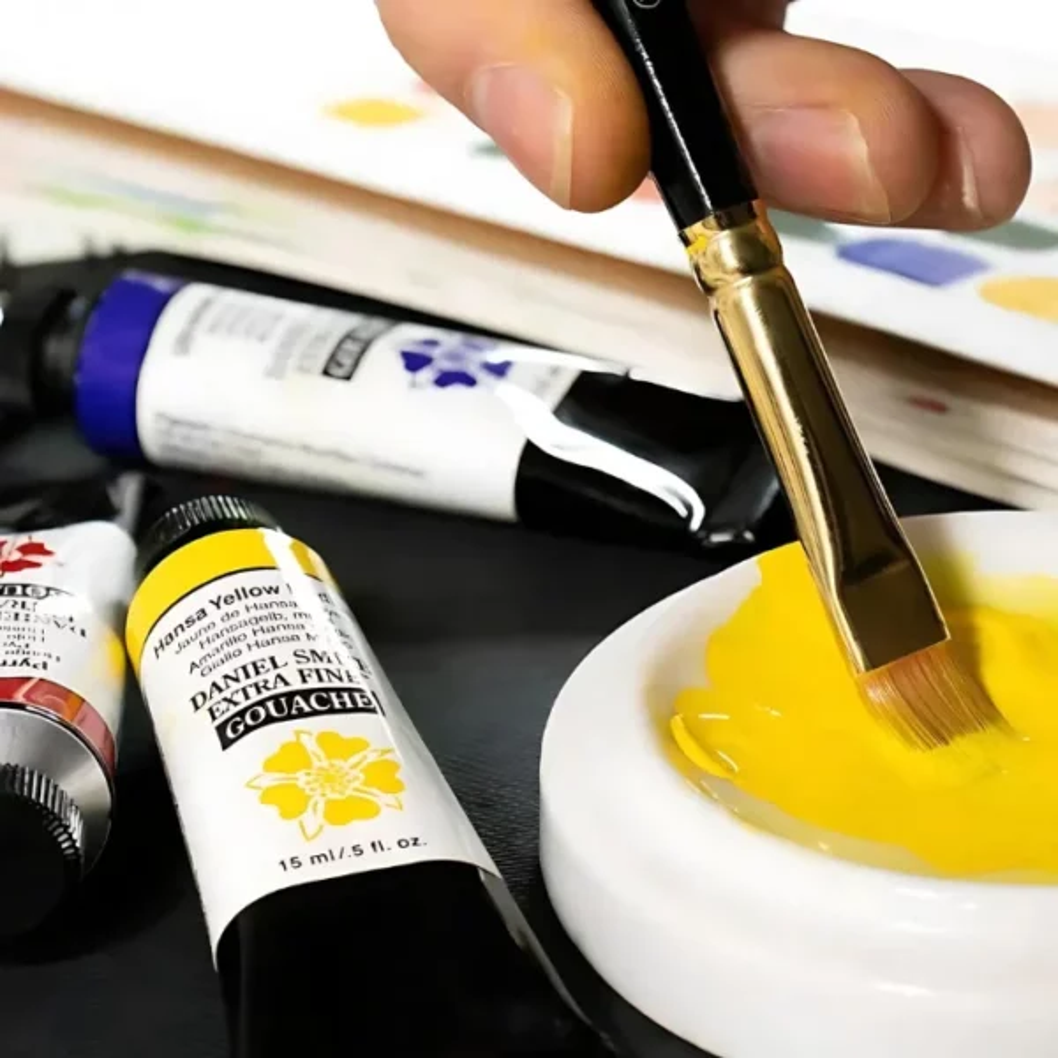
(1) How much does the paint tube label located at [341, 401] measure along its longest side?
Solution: Roughly 0.049 m at its longest.
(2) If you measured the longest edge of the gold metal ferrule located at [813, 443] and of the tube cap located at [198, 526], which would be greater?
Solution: I'd go with the gold metal ferrule.
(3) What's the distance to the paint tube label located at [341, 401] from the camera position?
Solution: 0.287 m or so.
